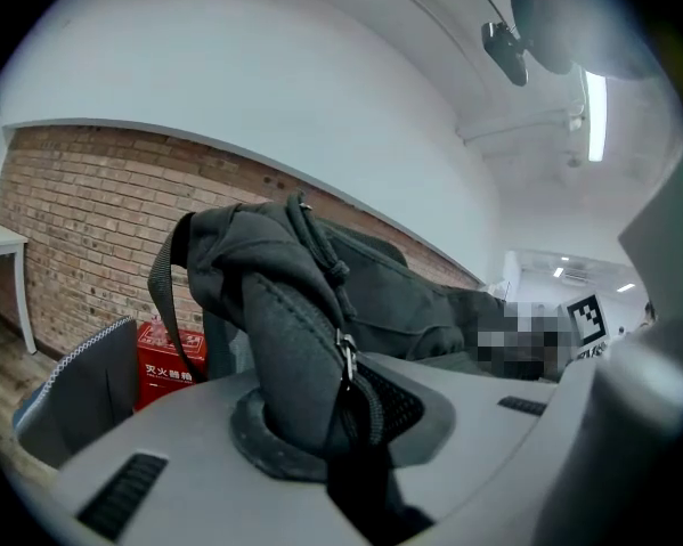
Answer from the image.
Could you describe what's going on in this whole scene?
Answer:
A dark backpack-like bag with straps and zippers rests on a pale grey surface, seen through a wide fisheye lens. Behind it are a brick wall with white wall above, a red box with white Chinese lettering, and a grey chair-like piece with a patterned edge. Bright strip lights hang from the white ceiling on the right.
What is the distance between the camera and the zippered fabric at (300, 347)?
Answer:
7.5 cm
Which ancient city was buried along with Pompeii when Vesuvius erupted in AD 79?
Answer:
Herculaneum was also buried by the eruption of Vesuvius in AD 79.
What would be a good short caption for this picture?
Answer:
Dark bag in a brick-walled room
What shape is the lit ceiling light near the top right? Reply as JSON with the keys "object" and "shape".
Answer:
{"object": "ceiling light", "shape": "long narrow strip"}
